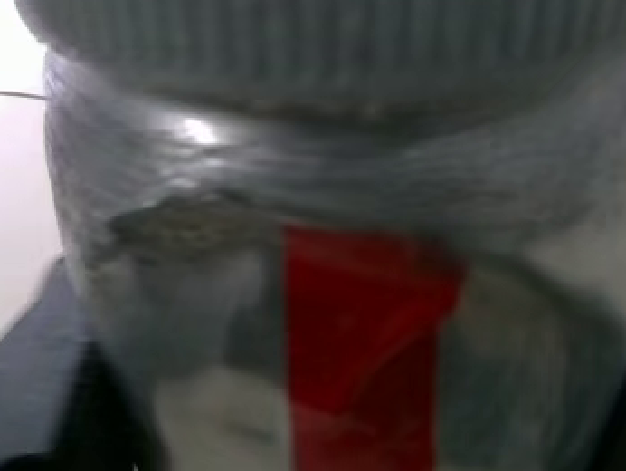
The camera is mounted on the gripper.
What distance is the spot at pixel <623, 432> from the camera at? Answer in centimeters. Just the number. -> 6.6
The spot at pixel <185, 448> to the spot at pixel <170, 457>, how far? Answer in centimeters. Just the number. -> 0.3
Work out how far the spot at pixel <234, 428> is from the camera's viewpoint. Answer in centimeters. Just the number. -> 5.9
